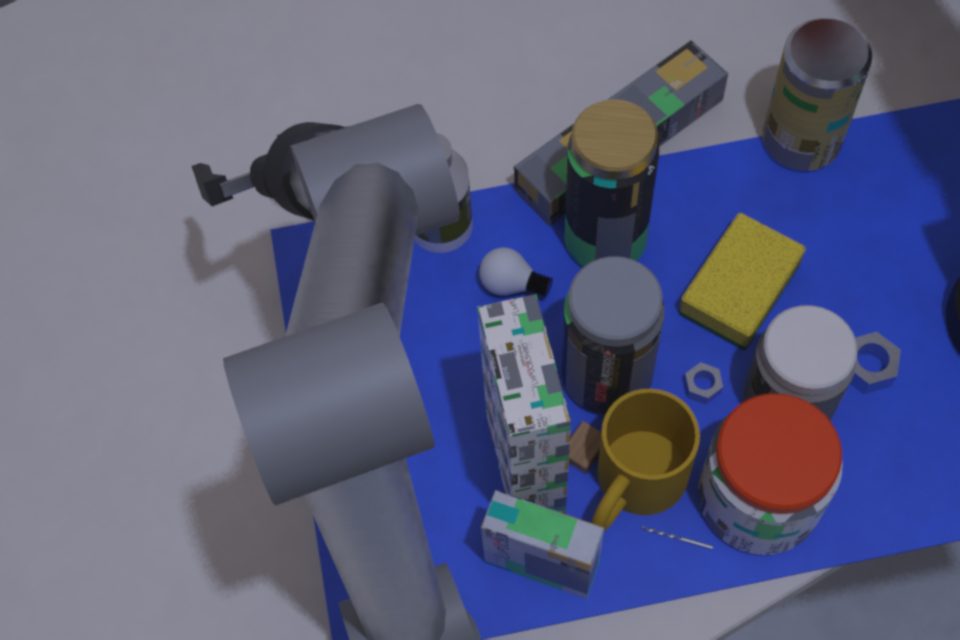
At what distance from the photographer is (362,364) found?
0.571 metres

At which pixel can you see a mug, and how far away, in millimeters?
(645,448), 1025 millimeters

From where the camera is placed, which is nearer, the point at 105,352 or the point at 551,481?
the point at 551,481

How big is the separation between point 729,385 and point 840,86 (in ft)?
0.783

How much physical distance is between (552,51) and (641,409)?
367 millimetres

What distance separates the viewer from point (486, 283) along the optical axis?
1.070 meters

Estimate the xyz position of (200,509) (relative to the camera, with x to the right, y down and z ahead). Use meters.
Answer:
(-0.208, 0.141, 1.025)

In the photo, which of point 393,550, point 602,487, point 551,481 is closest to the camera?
point 393,550

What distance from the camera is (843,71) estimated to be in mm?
1026

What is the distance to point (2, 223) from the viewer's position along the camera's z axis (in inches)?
44.96

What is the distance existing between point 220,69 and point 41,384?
32.0 centimetres

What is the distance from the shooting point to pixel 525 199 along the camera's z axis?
1.123 meters

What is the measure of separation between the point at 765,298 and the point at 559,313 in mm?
159

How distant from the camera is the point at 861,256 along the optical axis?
1.094 m

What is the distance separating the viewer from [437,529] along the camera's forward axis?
1008mm

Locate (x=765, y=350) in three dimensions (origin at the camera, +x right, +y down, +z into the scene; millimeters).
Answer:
(198, 21, 954)

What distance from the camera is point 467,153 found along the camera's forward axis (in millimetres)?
1155

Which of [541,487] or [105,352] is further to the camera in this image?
[105,352]
